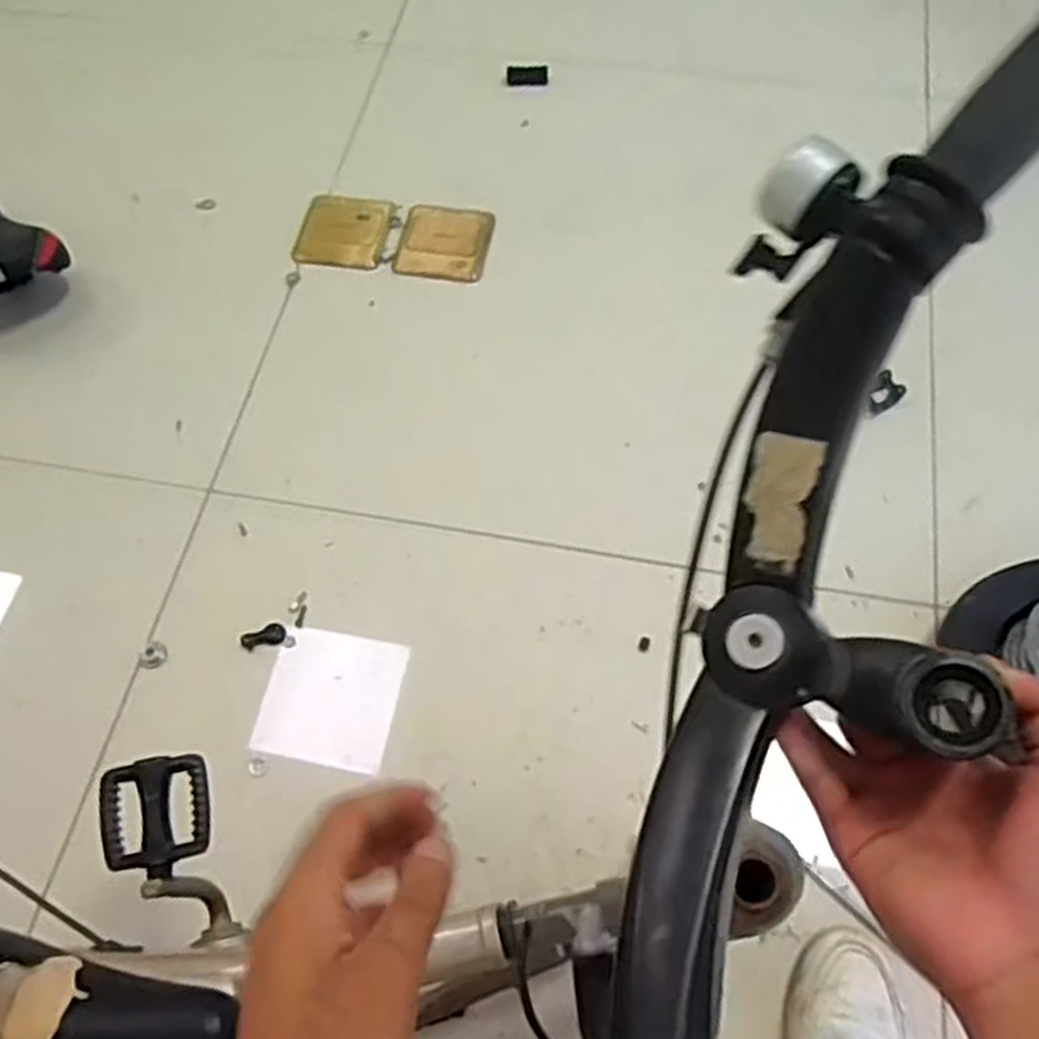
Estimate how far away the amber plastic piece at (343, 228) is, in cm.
121.2
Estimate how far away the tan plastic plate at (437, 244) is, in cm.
119.2
